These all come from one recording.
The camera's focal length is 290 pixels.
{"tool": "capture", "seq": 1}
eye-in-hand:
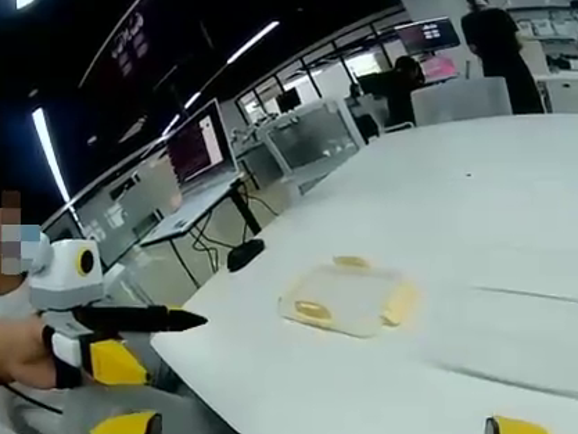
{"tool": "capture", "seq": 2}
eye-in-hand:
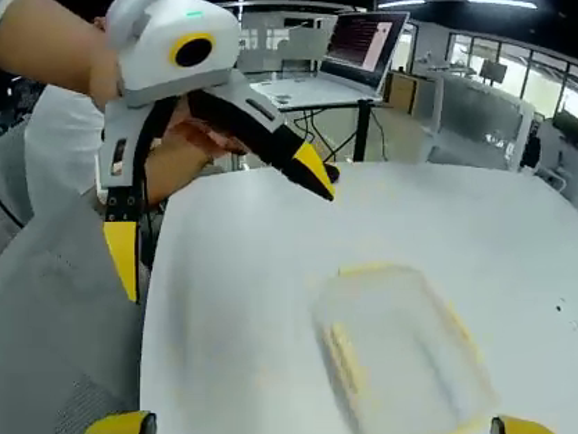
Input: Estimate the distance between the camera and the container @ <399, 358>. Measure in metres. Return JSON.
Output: {"value_m": 0.257}
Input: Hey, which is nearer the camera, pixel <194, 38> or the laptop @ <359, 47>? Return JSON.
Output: {"value": "pixel <194, 38>"}
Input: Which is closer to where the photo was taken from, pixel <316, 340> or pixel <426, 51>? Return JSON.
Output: {"value": "pixel <316, 340>"}
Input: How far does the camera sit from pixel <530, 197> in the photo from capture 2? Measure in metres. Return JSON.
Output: {"value_m": 0.592}
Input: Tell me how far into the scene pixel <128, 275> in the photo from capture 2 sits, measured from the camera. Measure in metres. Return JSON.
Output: {"value_m": 0.150}
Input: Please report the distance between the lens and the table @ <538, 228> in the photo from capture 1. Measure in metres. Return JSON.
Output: {"value_m": 0.285}
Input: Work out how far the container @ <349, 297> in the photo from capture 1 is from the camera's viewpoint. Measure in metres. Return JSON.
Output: {"value_m": 0.362}
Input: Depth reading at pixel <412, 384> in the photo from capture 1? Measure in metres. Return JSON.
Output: {"value_m": 0.211}
